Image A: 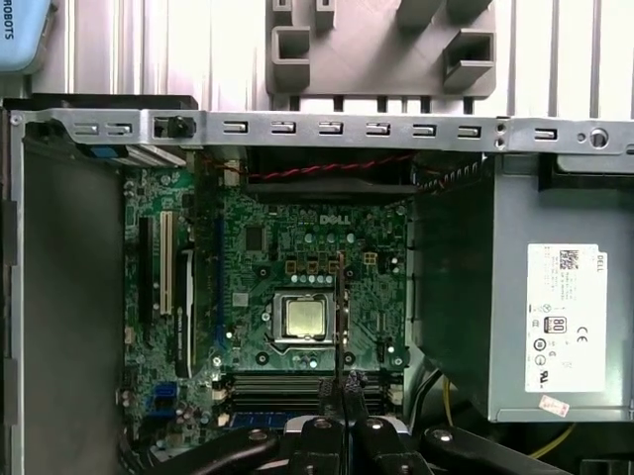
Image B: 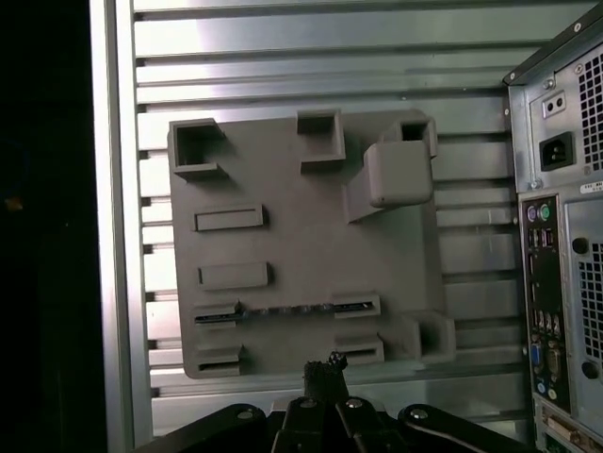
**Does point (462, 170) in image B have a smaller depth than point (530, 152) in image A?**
No.

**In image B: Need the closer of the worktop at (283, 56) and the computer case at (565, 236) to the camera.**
The computer case.

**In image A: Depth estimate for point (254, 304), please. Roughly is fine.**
Around 341 millimeters.

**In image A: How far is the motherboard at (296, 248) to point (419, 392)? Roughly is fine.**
Around 166 millimeters.

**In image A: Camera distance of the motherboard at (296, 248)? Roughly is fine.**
Around 341 millimeters.

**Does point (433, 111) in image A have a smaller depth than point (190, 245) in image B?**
No.

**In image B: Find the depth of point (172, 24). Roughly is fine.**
Around 318 millimeters.

